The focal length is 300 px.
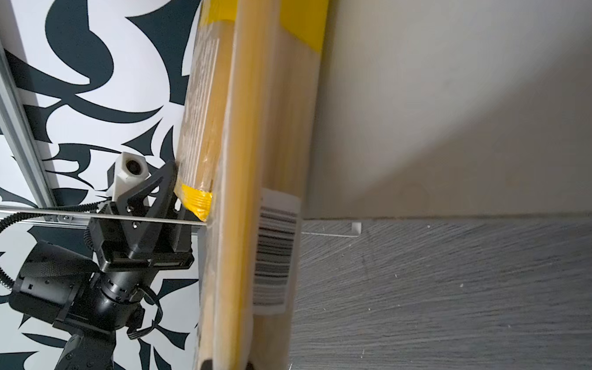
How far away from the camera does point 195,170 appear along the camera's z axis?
0.631ft

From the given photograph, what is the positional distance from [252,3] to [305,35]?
0.02 metres

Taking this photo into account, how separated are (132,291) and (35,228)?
0.65 meters

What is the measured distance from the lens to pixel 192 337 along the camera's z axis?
76.9 centimetres

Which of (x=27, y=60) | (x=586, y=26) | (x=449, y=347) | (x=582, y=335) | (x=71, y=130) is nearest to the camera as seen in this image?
(x=586, y=26)

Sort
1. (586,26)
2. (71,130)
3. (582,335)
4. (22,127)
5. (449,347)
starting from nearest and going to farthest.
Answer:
1. (586,26)
2. (582,335)
3. (449,347)
4. (22,127)
5. (71,130)

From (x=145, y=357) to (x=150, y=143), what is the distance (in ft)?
1.75

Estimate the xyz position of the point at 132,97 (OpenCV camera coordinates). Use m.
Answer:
(-0.260, -0.131, 0.437)

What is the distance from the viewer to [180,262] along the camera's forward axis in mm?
276

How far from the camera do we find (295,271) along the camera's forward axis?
3.75 inches

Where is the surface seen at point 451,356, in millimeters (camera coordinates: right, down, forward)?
(110, 118, 236)

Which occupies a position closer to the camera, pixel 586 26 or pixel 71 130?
pixel 586 26

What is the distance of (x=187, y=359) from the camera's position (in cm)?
74.1

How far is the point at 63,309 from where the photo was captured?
0.824 feet

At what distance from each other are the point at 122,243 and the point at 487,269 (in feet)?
0.94

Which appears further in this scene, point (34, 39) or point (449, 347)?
point (34, 39)

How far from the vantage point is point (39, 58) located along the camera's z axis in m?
0.35

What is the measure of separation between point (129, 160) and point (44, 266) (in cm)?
13.6

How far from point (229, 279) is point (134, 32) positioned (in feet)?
1.30

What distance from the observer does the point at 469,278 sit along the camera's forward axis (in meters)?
0.23

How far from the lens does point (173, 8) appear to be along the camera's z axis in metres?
0.35

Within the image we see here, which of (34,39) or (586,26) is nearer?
(586,26)

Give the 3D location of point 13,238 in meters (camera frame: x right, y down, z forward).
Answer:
(-0.718, 0.124, 0.620)
